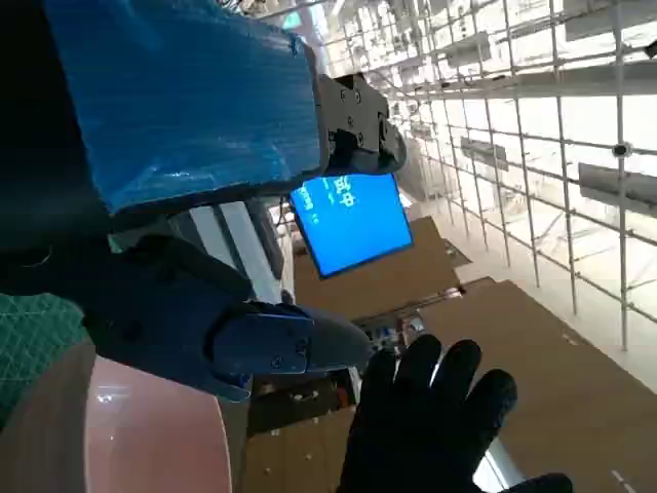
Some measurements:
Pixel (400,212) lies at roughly 135.5 cm from the camera.
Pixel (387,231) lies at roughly 136.3 cm from the camera.
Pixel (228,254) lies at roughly 111.5 cm from the camera.
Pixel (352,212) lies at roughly 132.3 cm from the camera.
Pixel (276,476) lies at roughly 230.5 cm from the camera.
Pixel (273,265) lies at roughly 127.6 cm from the camera.
